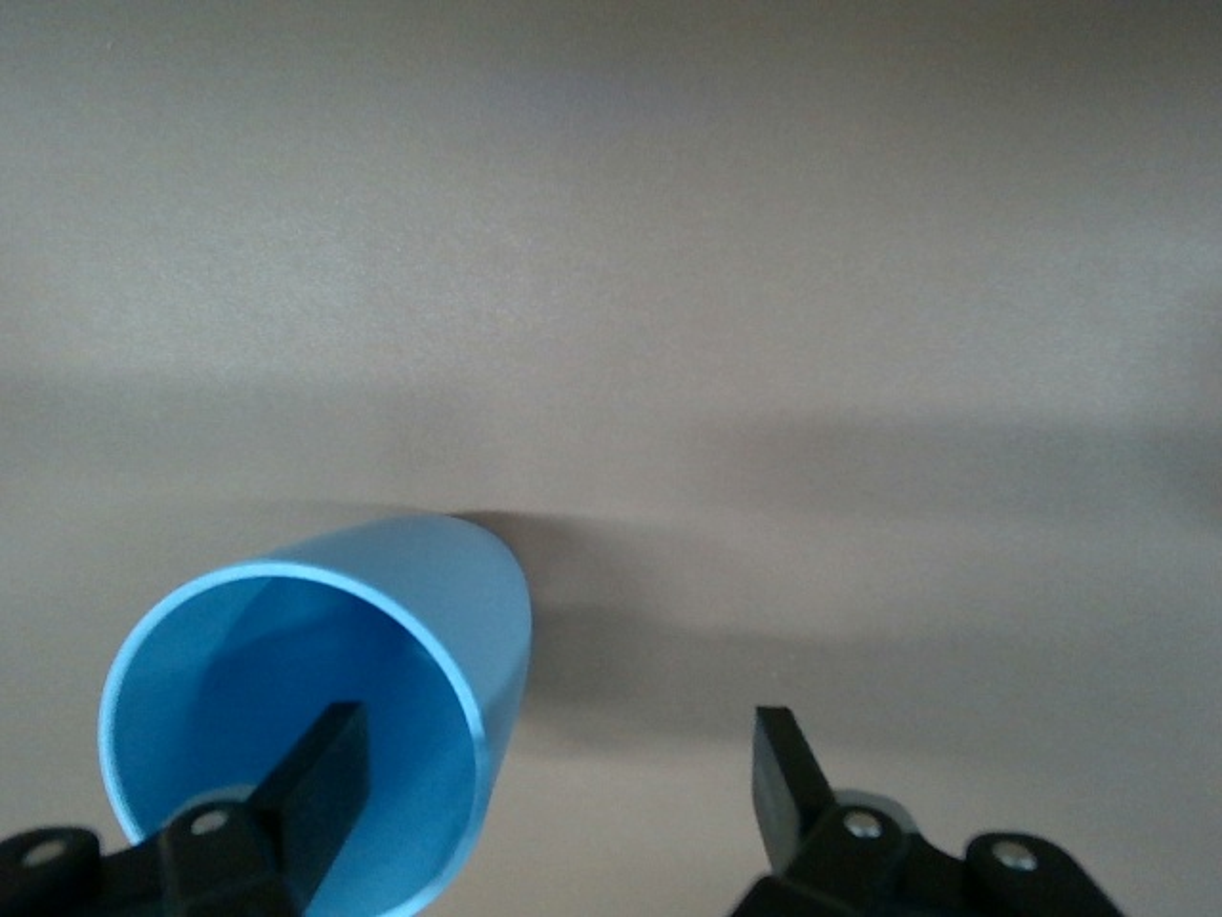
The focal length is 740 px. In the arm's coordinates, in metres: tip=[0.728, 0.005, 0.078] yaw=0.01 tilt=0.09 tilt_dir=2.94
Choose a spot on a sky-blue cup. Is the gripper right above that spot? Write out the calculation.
Sky-blue cup: at (401, 616)
Where the gripper would land: (600, 623)
Gap right in the image ≈ -0.025 m
Gap up in the image ≈ 0.034 m
Image right, in the arm's axes = (cos(yaw), sin(yaw)) = (cos(0.01), sin(0.01)) = (1.000, 0.010)
Image up, in the arm's axes = (-sin(yaw), cos(yaw)) = (-0.010, 1.000)
Move = gap right * image right + gap up * image up = -0.025 * (1.000, 0.010) + 0.034 * (-0.010, 1.000) = (-0.025, 0.034) m
Goal = tip + move = (0.728, 0.005) + (-0.025, 0.034) = (0.703, 0.039) m
Length of the move = sqrt((-0.025)^2 + 0.034^2) = 0.042 m
Lined up (within 0.02 m)? 0.042 >= 0.02, so no
